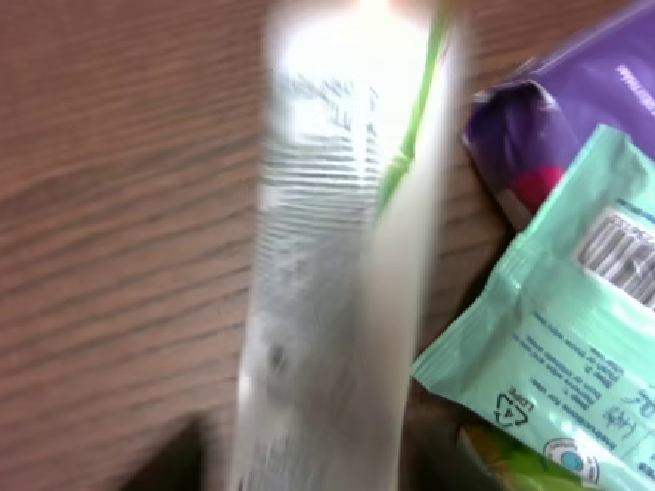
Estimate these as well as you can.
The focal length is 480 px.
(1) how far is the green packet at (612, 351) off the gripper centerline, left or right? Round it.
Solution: Right 7 centimetres
